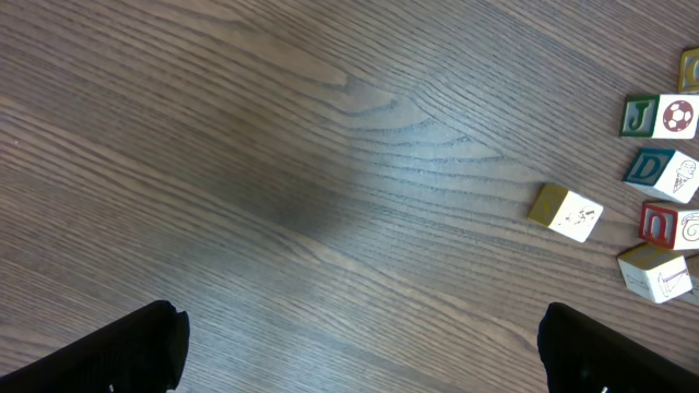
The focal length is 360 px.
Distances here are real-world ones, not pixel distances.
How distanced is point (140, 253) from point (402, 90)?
23.3 centimetres

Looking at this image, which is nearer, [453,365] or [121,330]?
[121,330]

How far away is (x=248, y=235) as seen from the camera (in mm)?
272

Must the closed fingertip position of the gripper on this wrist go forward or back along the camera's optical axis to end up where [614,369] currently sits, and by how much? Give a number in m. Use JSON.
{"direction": "back", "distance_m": 0.030}

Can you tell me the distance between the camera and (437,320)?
29.5 centimetres

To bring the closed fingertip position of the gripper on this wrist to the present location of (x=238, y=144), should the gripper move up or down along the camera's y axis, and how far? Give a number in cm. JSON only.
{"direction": "up", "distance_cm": 7.2}

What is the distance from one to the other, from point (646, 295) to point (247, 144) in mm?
330

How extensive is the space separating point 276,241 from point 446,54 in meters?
0.188

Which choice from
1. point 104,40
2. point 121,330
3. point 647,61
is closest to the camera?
point 121,330

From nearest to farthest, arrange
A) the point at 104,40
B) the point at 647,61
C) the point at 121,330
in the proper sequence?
1. the point at 121,330
2. the point at 104,40
3. the point at 647,61

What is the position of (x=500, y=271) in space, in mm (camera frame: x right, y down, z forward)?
(123, 60, 290)

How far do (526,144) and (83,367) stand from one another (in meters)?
0.286

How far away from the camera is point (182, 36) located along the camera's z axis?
0.799ft

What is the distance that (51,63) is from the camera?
24.2 centimetres

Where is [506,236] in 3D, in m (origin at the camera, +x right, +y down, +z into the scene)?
(0.125, 0.031, 0.284)

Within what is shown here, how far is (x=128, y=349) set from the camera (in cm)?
7.8

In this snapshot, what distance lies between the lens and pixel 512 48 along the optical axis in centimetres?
25.8

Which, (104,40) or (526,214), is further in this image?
(526,214)

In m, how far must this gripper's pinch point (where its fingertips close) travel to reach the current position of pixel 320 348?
0.219

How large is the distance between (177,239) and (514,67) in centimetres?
28.4

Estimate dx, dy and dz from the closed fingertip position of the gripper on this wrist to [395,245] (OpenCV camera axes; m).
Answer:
(0.036, 0.004, 0.185)

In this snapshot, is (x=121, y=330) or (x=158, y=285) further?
(x=158, y=285)

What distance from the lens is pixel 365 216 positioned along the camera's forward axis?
275 mm

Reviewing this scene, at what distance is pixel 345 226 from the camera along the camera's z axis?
27.5 cm

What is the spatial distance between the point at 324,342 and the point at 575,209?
217 millimetres

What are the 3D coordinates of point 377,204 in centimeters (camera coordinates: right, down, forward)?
(2.0, 0.5, 27.3)

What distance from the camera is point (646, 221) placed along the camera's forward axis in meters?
0.283
